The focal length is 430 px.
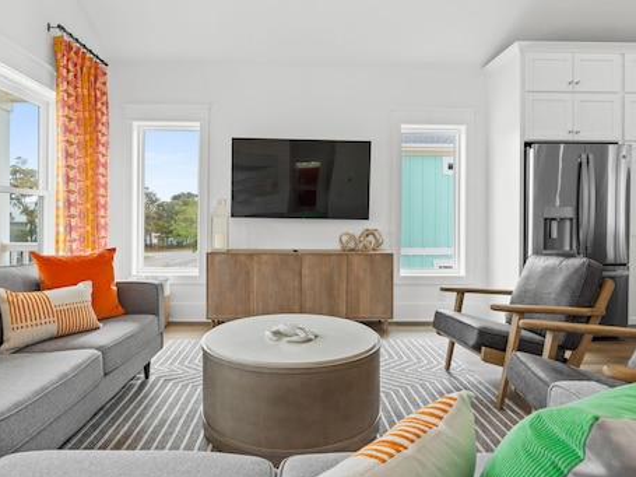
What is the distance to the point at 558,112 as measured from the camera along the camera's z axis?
3845 mm

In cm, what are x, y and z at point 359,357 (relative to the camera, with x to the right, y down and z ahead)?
(18, 51, 188)

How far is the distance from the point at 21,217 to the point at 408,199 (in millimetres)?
3529

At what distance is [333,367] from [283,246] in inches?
104

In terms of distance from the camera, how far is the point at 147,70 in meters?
4.18

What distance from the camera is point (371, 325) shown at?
4290 mm

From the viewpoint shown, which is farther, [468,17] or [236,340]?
[468,17]

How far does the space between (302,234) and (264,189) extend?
23.6 inches

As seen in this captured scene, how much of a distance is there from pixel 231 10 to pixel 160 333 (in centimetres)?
280

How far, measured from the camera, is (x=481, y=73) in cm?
440

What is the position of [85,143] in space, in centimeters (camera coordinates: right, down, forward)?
(-198, -81, 352)

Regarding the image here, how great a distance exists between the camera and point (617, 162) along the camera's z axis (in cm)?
377

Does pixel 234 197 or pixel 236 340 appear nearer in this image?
pixel 236 340

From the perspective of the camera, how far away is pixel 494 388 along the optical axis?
9.16 feet

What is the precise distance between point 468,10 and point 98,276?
12.1 feet

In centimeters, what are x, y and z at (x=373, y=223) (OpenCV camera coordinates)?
(57, -17, 441)

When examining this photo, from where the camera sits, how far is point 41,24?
3.08 m

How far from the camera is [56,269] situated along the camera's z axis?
2.41m

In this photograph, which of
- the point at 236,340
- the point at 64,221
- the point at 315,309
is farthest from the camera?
the point at 315,309

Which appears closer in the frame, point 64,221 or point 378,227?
point 64,221

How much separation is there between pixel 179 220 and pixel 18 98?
1769mm

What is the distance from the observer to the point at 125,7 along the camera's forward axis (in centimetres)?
360

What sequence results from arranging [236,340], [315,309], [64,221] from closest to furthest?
[236,340] < [64,221] < [315,309]
